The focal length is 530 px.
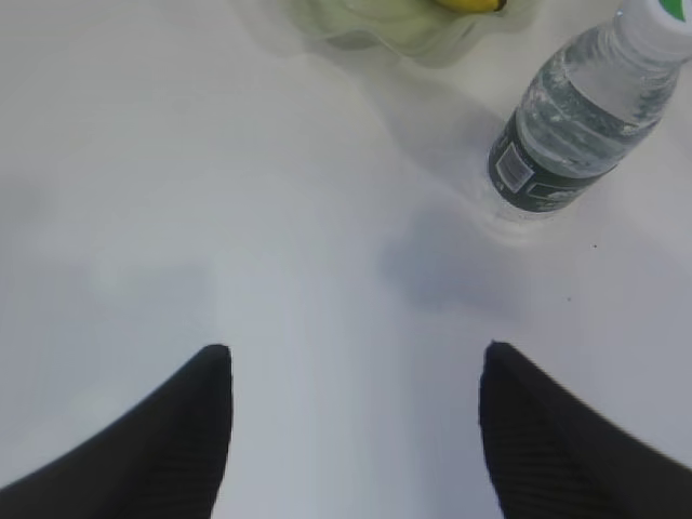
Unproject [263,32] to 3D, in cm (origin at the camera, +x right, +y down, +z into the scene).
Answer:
(-6.0, -15.1, 38.6)

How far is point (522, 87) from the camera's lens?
38.0cm

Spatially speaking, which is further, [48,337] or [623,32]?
[48,337]

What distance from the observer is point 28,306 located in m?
0.329

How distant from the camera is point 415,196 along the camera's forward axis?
1.166ft

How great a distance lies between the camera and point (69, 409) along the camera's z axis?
31.3cm

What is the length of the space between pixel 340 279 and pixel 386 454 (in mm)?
107

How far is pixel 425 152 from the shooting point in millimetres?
364

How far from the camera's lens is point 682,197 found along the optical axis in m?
0.360

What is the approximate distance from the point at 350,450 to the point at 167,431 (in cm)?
24.7

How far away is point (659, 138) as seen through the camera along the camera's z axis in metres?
0.372

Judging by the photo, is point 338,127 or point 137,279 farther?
point 338,127

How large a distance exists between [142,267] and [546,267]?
25.8 centimetres

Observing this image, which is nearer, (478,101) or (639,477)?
(639,477)

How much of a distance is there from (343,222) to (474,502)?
0.599 feet

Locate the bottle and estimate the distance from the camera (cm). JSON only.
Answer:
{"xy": [574, 119], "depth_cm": 24.3}

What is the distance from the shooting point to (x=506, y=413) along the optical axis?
0.102 meters

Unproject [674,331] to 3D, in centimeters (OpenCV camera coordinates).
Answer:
(20.4, 5.6, 33.5)
